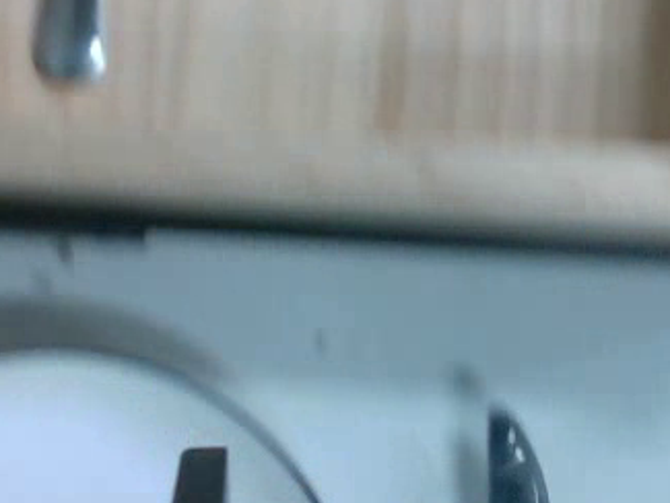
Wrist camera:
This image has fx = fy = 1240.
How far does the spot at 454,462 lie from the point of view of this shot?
approximately 38.0 centimetres
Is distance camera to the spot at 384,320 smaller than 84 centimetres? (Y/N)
Y
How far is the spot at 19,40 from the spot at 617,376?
approximately 21.1 centimetres
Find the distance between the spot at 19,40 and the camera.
approximately 38.5 centimetres
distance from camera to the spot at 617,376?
approximately 38.5 centimetres
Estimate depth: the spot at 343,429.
approximately 38.0 centimetres
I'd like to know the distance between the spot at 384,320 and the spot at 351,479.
approximately 4.9 centimetres
